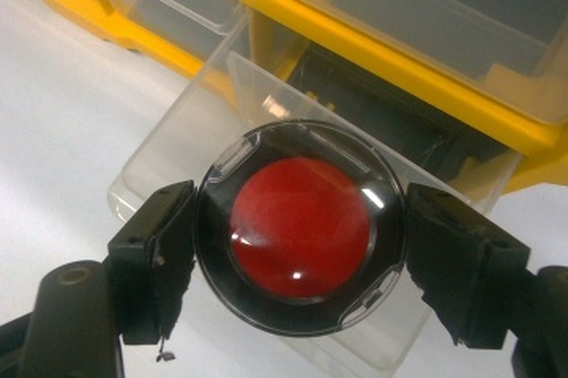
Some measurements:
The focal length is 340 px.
From the image, the width of the red disc is estimated at 34 millimeters.
The distance from the camera to the red disc comes out to 83 millimeters.
